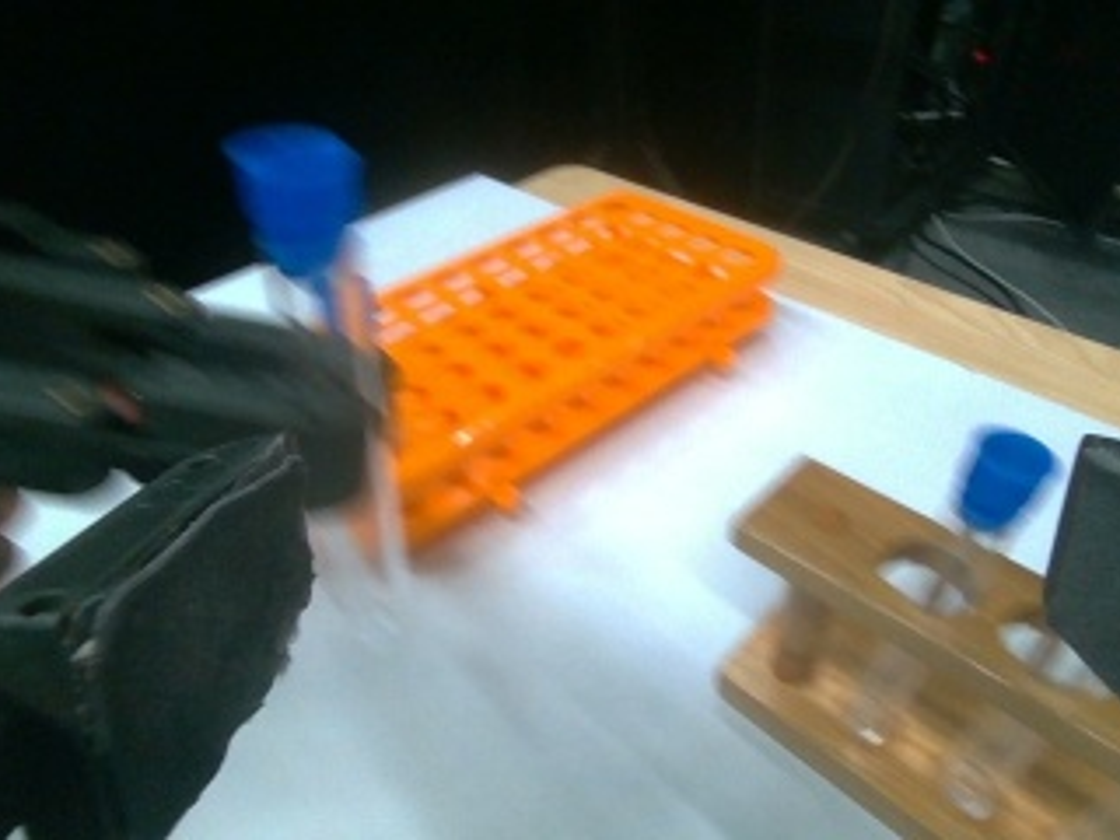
- length (the blue cap at (1013,463)): 21 millimetres
- distance from camera to the wooden tube rack: 192 millimetres
- the blue cap at (1013,463) → the wooden tube rack at (824,533) length: 51 millimetres
